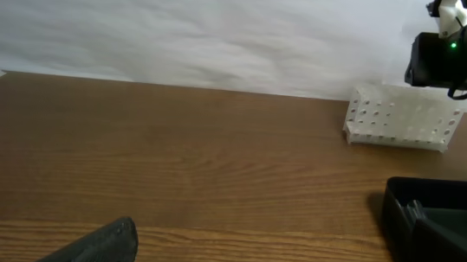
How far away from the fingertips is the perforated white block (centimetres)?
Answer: 43.4 centimeters
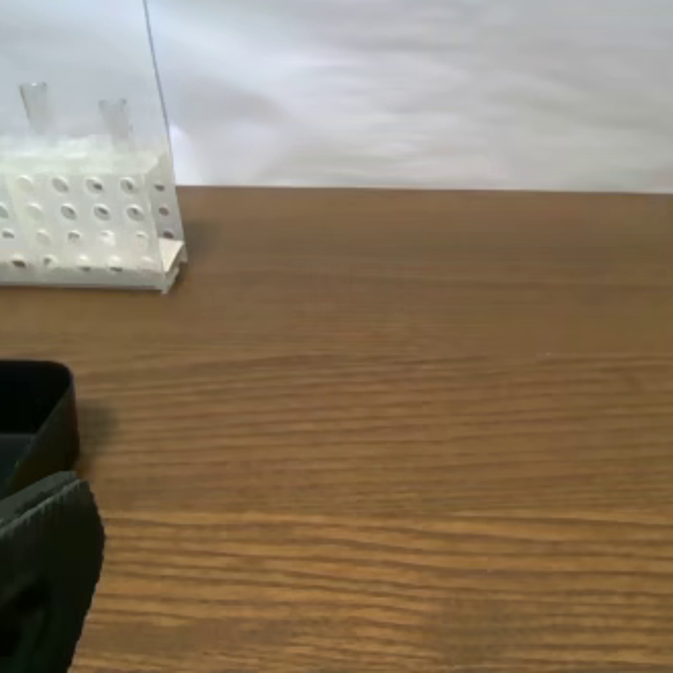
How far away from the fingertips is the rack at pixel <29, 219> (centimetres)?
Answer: 43.8 centimeters
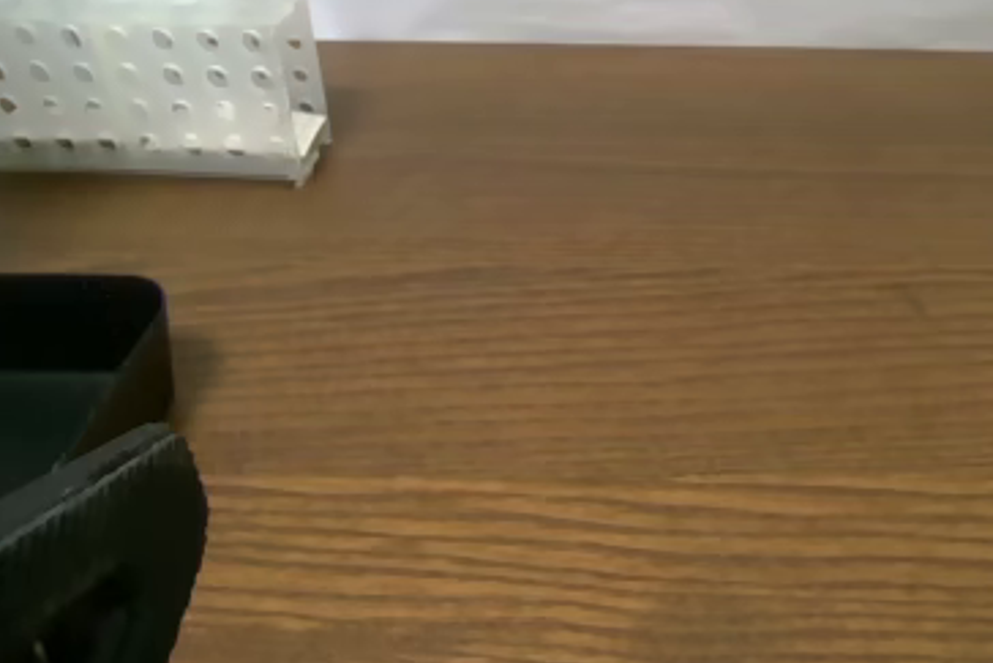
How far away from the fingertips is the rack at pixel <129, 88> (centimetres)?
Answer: 43.2 centimeters
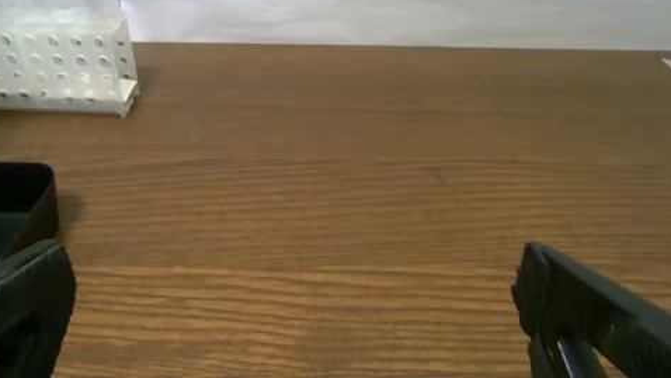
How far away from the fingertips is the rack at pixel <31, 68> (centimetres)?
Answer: 43.6 centimeters
